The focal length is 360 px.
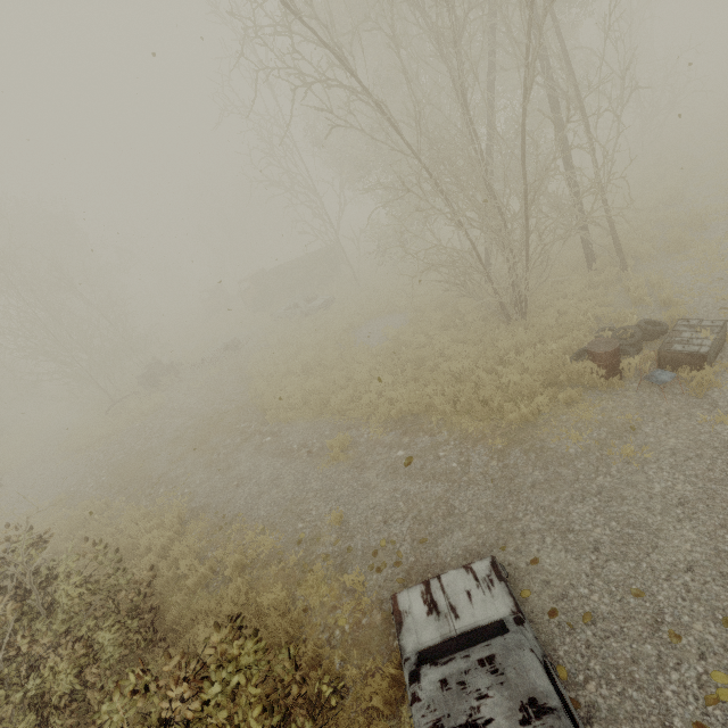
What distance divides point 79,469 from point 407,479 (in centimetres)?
1564

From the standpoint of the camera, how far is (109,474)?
46.4ft

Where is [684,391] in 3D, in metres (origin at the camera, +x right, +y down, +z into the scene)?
(6.09, 0.53, 6.92)

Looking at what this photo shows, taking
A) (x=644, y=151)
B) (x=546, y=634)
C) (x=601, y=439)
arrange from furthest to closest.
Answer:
(x=644, y=151) > (x=601, y=439) > (x=546, y=634)

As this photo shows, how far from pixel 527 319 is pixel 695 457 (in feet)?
20.6

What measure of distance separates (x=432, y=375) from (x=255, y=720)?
315 inches

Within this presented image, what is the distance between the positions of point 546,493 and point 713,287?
7730 millimetres

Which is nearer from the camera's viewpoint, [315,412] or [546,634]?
[546,634]

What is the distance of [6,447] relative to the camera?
2236 cm

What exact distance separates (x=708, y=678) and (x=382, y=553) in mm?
4360

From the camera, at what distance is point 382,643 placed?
5.43 m

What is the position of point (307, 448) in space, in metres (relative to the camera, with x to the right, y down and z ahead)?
(-1.62, 2.44, 10.48)

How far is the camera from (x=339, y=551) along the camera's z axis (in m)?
7.11

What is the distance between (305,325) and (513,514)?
1551 cm

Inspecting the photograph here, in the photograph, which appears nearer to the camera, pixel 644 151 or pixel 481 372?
pixel 481 372

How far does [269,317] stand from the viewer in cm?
2414

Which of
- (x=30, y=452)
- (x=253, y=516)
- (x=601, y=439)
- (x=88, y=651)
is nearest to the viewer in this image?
(x=88, y=651)

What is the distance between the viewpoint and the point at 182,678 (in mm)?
3625

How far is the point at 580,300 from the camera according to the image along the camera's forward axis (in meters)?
11.4

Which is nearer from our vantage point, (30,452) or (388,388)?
(388,388)

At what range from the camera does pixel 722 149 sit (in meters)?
18.4

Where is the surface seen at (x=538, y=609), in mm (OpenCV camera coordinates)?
(2340, 3286, 4879)
